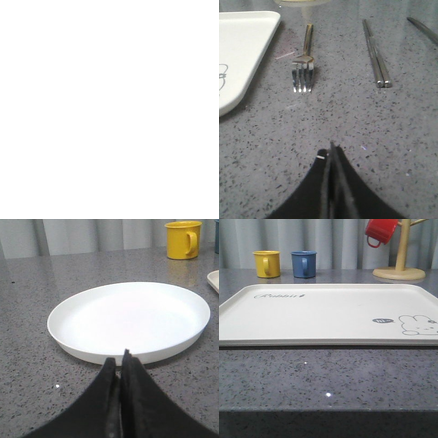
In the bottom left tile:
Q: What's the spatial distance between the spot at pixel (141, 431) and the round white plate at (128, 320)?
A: 260 millimeters
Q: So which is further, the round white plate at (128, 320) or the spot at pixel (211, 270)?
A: the spot at pixel (211, 270)
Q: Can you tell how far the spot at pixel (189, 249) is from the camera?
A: 524 millimeters
